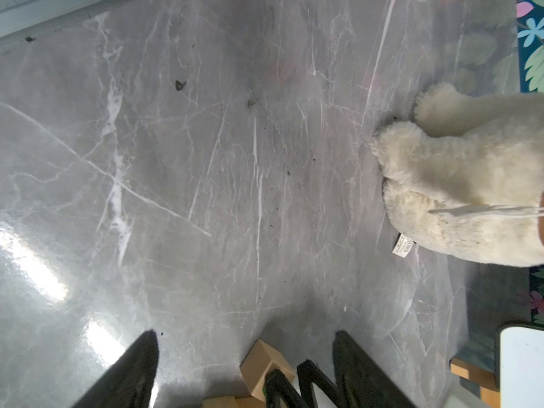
If you covered the right half of this photo with your hand, would most of the plush toy still be visible?

No.

For someone facing the lens head-on, which arm, left or right, would have to reach across their body to touch the plush toy?

Right.

